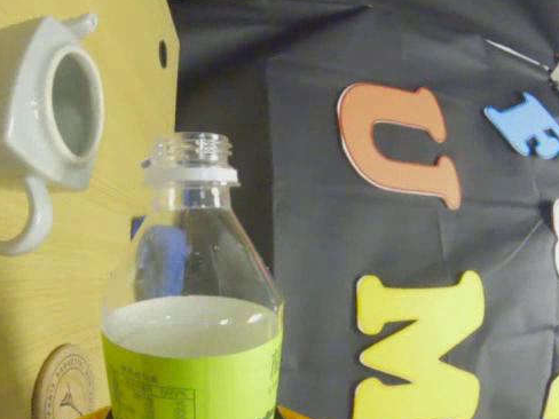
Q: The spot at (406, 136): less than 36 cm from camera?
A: No.
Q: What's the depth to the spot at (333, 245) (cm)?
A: 69.0 cm.
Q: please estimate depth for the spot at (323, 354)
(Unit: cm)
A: 60.6 cm.
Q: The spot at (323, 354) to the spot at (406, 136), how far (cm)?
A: 58.8 cm.
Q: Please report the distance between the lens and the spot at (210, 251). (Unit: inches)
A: 4.2 in.
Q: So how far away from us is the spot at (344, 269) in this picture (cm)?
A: 67.5 cm.
